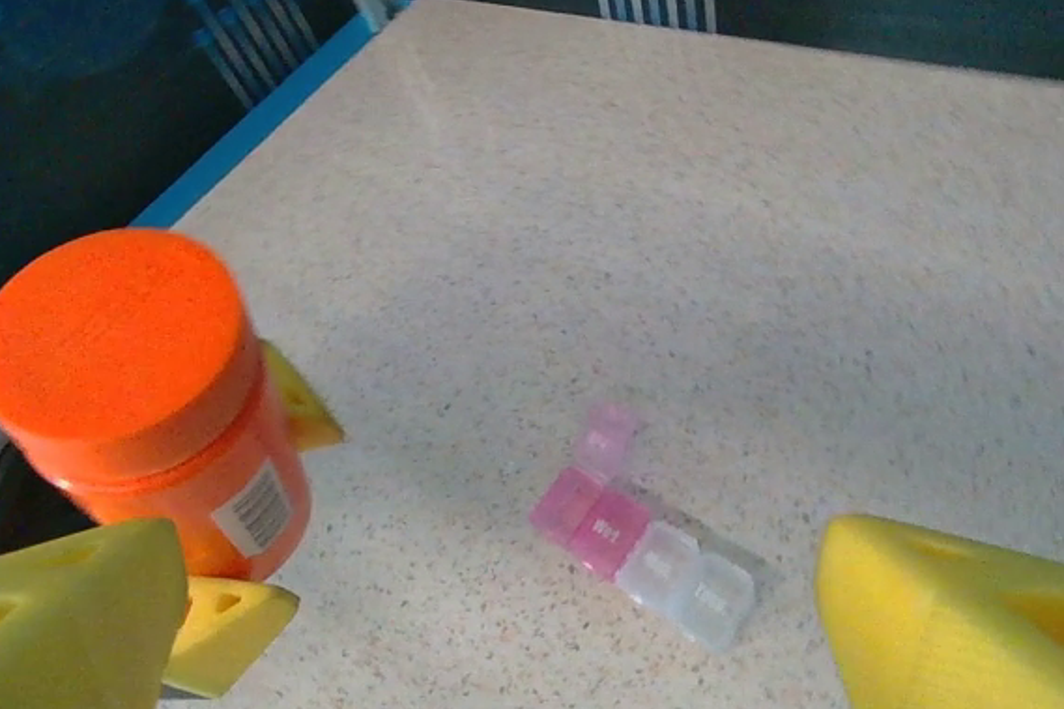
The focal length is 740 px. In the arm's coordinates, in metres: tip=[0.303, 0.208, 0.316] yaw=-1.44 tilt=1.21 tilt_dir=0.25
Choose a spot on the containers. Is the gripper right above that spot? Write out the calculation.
Containers: at (644, 528)
Spot straight below the gripper: below the image
Gap right in the image ≈ -0.004 m
Gap up in the image ≈ 0.120 m
Image right, in the arm's axes = (cos(yaw), sin(yaw)) = (cos(-1.44), sin(-1.44)) = (0.130, -0.991)
Image up, in the arm's axes = (-sin(yaw), cos(yaw)) = (0.991, 0.130)
Move = gap right * image right + gap up * image up = -0.004 * (0.130, -0.991) + 0.120 * (0.991, 0.130) = (0.118, 0.020) m
Target = tip + move = (0.303, 0.208) + (0.118, 0.020) = (0.421, 0.228) m
Distance to move = sqrt(0.118^2 + 0.020^2) = 0.120 m
Lined up (within 0.02 m)? 0.120 >= 0.02, so no
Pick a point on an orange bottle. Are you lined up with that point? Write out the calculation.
Orange bottle: at (139, 388)
Spot straight below the gripper: below the image
Gap right in the image ≈ -0.069 m
Gap up in the image ≈ 0.039 m
Image right, in the arm's axes = (cos(yaw), sin(yaw)) = (cos(-1.44), sin(-1.44)) = (0.130, -0.991)
Image up, in the arm's axes = (-sin(yaw), cos(yaw)) = (0.991, 0.130)
Move = gap right * image right + gap up * image up = -0.069 * (0.130, -0.991) + 0.039 * (0.991, 0.130) = (0.030, 0.073) m
Target = tip + move = (0.303, 0.208) + (0.030, 0.073) = (0.333, 0.281) m
Distance to move = sqrt(0.030^2 + 0.073^2) = 0.079 m
Lined up (within 0.02 m)? 0.079 >= 0.02, so no
